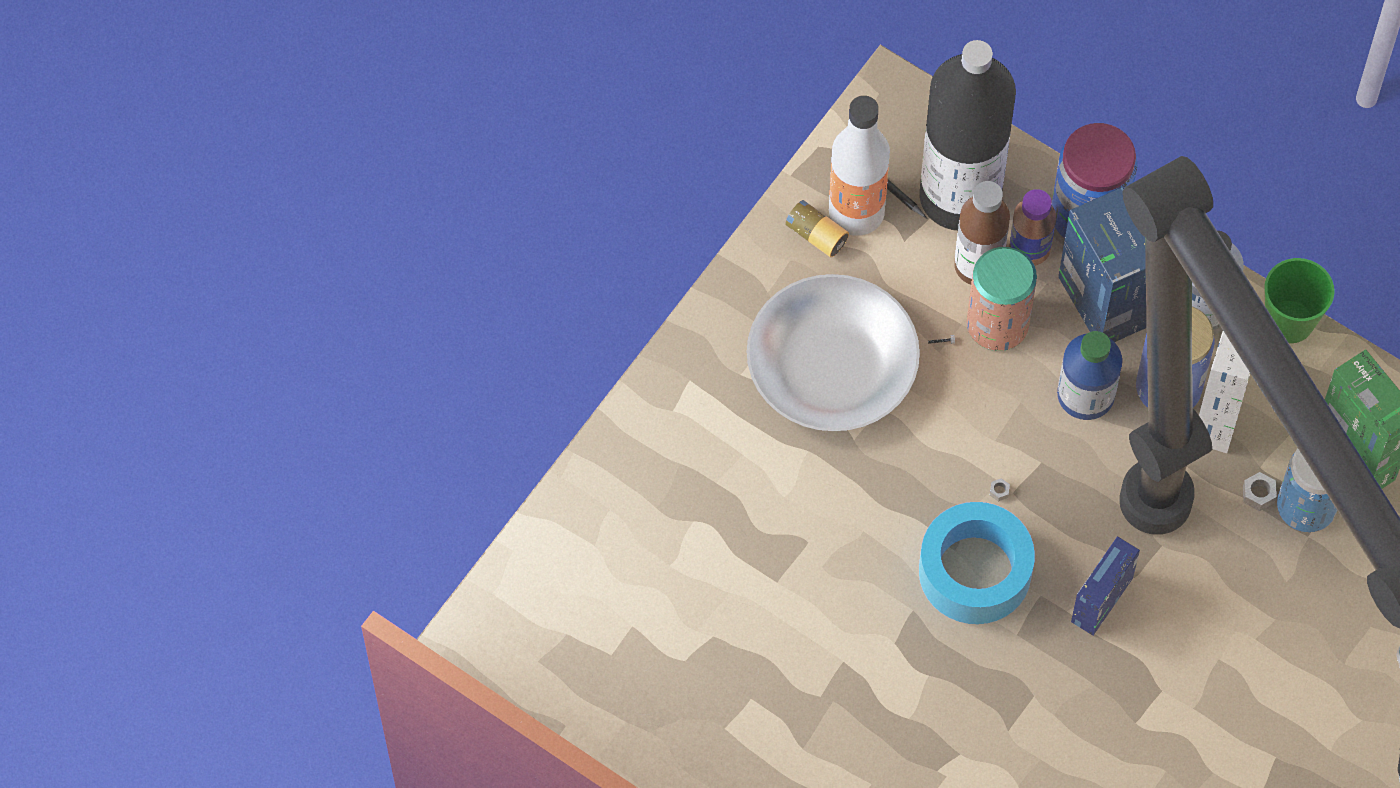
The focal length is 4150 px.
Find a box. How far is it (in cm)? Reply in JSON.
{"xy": [1105, 585], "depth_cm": 417.7}
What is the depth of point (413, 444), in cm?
530.5
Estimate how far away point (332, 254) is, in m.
5.42
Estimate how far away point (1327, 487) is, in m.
3.77
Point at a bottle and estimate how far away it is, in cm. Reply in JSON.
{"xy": [859, 170], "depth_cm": 429.6}
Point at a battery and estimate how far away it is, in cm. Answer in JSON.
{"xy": [817, 228], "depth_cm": 439.6}
